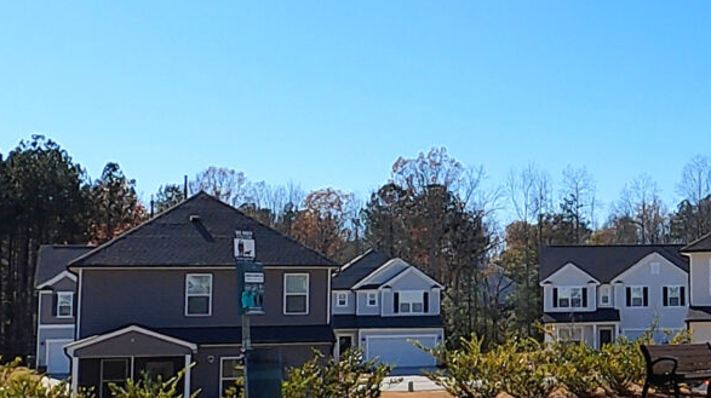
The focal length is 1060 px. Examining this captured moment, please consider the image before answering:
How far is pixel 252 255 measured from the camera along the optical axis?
1329 cm

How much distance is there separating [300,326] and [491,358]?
2188cm

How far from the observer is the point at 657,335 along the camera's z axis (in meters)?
54.1

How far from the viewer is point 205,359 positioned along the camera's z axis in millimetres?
37087

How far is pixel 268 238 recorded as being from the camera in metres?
39.7

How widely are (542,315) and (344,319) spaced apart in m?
12.8

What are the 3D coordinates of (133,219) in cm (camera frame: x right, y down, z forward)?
(-1597, 151, 7650)

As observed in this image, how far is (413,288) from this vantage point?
209ft

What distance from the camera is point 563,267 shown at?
212ft

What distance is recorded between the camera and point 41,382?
37.4 feet

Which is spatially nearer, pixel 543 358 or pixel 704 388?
pixel 543 358

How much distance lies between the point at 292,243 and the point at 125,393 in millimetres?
27827

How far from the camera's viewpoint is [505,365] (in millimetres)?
17041

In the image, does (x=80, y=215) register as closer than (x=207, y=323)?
No

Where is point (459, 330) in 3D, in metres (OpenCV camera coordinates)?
(6.55, 8.30, 65.98)

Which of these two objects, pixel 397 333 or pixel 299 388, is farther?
pixel 397 333

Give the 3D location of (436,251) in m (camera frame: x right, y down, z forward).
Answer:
(5.69, 3.66, 73.89)

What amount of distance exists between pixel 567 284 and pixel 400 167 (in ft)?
55.9

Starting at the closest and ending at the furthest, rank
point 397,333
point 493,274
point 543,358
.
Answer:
point 543,358 < point 397,333 < point 493,274

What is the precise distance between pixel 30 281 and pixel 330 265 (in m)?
35.9

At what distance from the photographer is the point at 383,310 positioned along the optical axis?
208 ft

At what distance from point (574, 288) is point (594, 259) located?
7.27 ft

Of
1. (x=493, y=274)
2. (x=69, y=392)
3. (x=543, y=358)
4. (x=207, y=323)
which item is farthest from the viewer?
(x=493, y=274)
